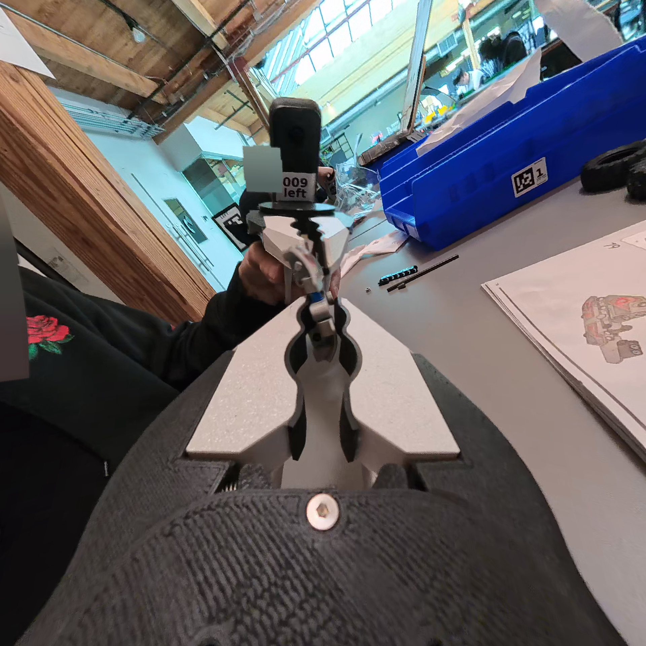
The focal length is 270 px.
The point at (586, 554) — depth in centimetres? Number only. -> 10.1
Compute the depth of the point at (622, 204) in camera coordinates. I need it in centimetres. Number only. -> 25.3
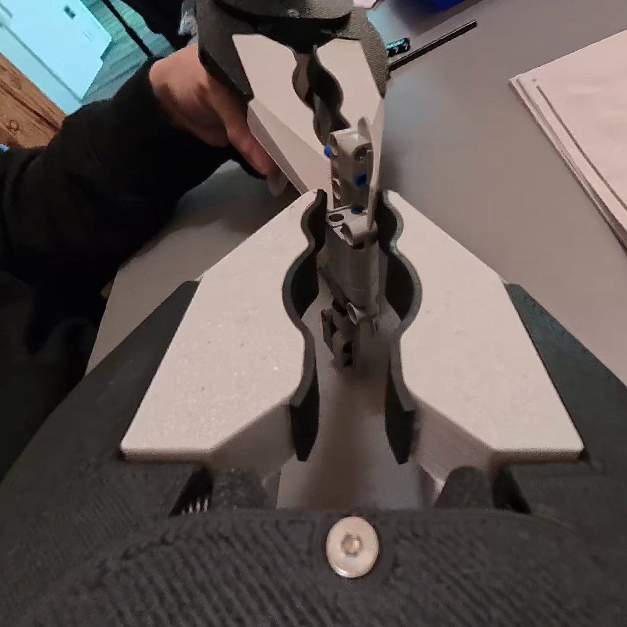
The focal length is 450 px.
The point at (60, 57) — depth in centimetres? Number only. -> 376.9
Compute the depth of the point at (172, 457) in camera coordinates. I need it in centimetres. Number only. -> 7.0
